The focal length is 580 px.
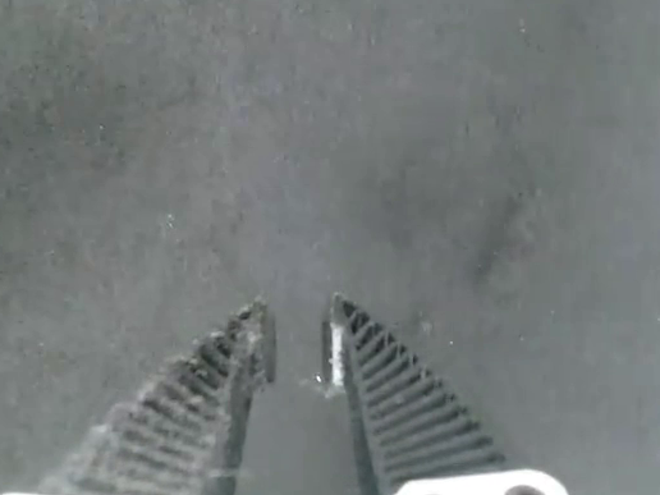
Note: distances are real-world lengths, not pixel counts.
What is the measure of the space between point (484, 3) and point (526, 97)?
0.038 metres

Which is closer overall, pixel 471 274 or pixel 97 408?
pixel 97 408

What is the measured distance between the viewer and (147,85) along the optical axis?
187 millimetres

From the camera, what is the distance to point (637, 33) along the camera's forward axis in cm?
23.1

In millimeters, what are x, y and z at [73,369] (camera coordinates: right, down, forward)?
(-85, 40, 193)

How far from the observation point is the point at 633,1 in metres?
0.229

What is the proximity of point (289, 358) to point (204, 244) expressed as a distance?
0.052 metres

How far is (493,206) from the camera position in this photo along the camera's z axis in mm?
224

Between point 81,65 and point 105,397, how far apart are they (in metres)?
0.109

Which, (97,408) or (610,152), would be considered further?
(610,152)

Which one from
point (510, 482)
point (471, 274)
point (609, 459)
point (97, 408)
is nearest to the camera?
point (510, 482)

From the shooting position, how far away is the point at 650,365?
9.96 inches

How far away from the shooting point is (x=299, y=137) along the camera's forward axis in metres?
0.202

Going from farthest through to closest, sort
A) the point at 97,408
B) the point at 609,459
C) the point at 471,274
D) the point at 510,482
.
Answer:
1. the point at 609,459
2. the point at 471,274
3. the point at 97,408
4. the point at 510,482

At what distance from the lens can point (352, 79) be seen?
204 millimetres

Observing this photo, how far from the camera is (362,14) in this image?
202 mm

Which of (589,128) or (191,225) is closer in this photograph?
(191,225)

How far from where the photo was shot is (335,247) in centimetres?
21.0

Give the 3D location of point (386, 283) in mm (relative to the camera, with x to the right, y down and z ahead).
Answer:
(21, 13, 217)

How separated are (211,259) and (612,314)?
16.6 cm

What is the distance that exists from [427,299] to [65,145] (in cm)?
13.8

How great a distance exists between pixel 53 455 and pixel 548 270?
194mm

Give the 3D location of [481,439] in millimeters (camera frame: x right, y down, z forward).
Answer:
(23, 29, 90)
